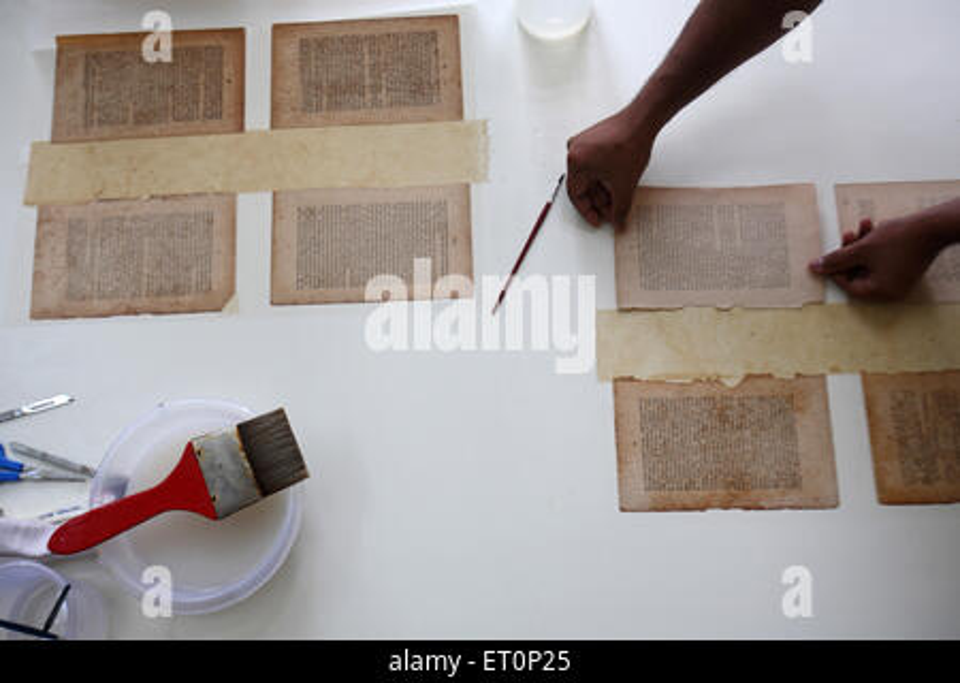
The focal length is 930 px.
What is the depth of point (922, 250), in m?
0.86
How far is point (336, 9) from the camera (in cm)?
95.1
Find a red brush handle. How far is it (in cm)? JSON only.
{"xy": [137, 509], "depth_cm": 80.0}
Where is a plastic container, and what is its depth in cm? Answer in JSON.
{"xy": [186, 534], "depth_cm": 84.3}
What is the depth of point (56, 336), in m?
0.90
